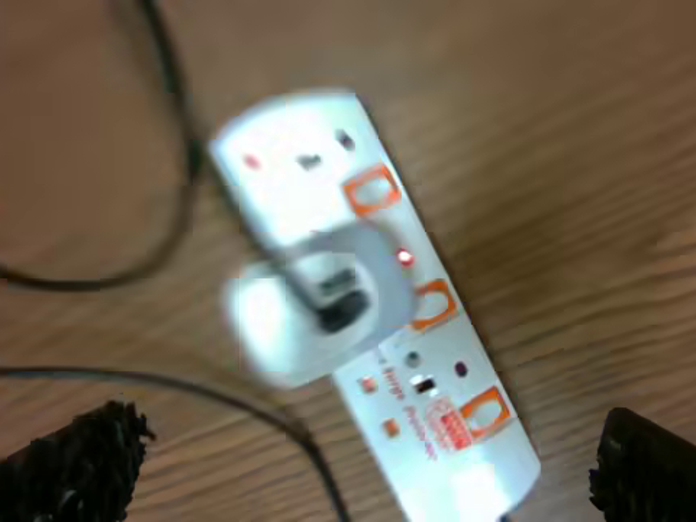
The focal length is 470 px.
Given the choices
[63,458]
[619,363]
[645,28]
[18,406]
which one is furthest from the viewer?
[18,406]

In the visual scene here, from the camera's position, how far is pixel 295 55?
21.9 cm

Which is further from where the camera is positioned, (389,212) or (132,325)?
(132,325)

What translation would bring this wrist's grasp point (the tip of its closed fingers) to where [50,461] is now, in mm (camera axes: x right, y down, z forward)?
(-49, -5, -23)

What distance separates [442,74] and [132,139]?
0.502ft

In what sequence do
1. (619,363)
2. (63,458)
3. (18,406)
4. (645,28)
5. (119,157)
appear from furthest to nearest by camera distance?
(18,406) → (119,157) → (619,363) → (645,28) → (63,458)

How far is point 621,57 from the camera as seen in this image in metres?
0.199

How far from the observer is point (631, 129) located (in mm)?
202

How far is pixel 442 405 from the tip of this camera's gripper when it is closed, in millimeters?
118

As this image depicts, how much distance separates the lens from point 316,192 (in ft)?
0.657

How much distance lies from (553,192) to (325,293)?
11.8 cm

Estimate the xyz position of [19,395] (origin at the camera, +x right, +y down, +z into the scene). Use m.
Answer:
(-0.179, 0.073, 0.265)

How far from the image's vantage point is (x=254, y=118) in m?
0.199

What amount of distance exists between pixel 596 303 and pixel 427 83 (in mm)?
129

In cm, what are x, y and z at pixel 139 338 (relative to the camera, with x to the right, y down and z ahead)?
(-10.7, 4.0, 25.0)

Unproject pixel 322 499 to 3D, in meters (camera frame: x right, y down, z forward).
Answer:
(-0.013, 0.125, 0.247)

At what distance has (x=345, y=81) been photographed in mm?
217

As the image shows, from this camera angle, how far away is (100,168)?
240 mm

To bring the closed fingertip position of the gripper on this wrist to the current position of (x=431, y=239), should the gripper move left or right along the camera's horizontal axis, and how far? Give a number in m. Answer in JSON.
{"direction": "right", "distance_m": 0.035}

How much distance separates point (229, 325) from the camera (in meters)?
0.241

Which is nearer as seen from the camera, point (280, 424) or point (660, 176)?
point (660, 176)

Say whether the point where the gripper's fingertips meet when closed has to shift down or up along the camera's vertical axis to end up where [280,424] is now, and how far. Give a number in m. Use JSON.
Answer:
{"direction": "down", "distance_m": 0.050}

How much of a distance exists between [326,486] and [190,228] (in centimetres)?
15.0

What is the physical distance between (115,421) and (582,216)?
200 millimetres

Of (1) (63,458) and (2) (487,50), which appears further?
(2) (487,50)

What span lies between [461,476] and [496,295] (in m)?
0.083

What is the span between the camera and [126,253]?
0.802 ft
